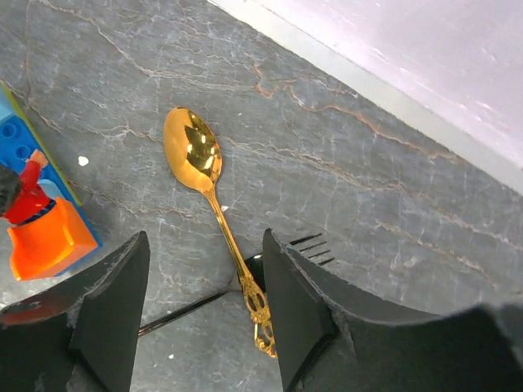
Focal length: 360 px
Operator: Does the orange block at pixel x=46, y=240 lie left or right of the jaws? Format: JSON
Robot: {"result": "left"}
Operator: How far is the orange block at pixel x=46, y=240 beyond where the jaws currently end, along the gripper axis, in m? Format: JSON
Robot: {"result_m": 0.020}
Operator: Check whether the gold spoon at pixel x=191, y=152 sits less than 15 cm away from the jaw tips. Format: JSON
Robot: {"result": true}
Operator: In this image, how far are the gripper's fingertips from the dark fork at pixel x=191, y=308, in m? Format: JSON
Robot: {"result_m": 0.085}
